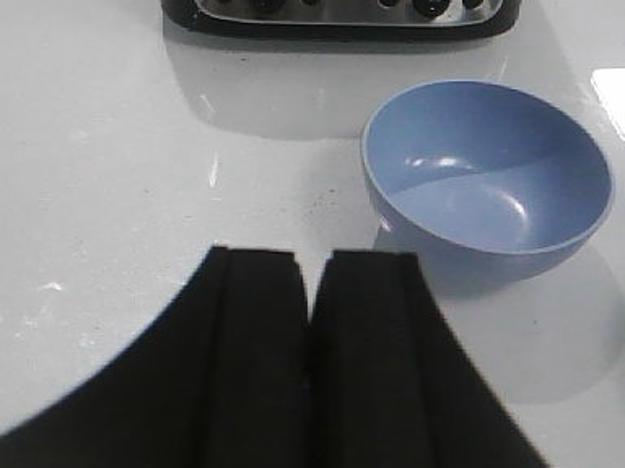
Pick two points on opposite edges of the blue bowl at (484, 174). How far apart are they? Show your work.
True span: about 13.3 cm
Opposite edges: (363, 138), (604, 216)
Span in the image = sqrt((604 - 363)^2 + (216 - 138)^2) = 253 px
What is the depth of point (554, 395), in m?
0.390
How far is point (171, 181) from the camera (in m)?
0.482
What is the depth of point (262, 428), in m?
0.078
